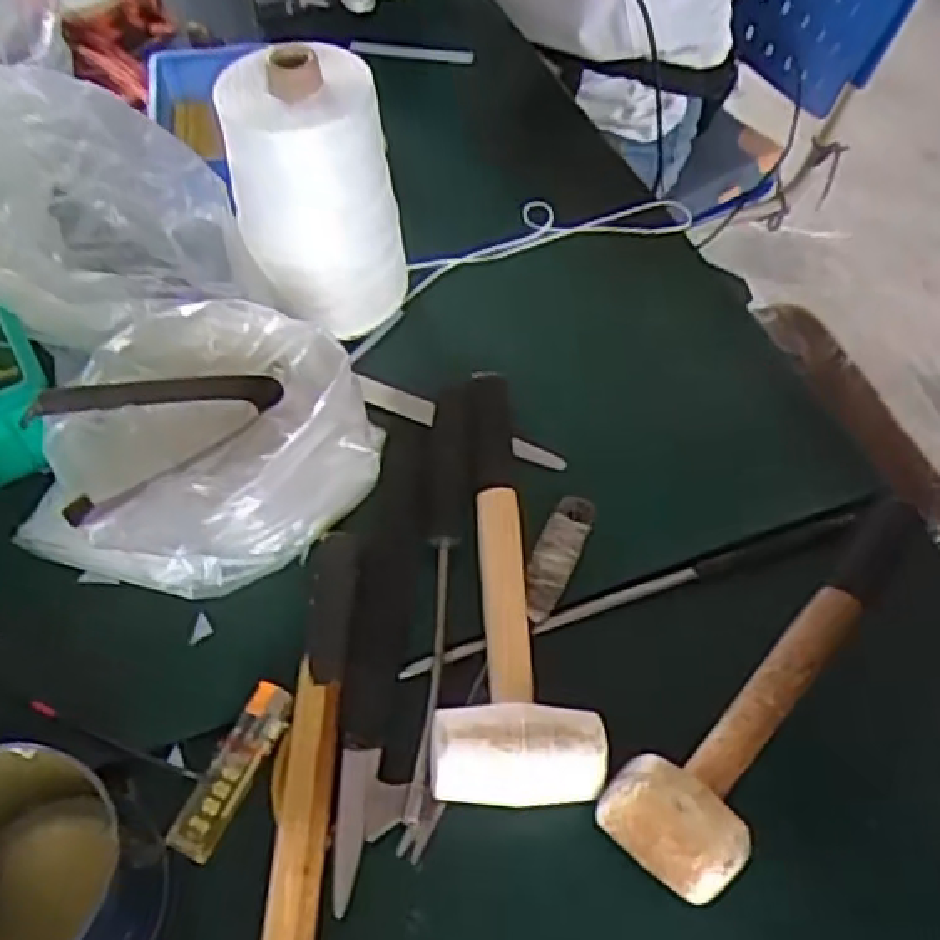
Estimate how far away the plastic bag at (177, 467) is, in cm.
51.5
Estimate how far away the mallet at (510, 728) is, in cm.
47.9
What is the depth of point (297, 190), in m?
0.523
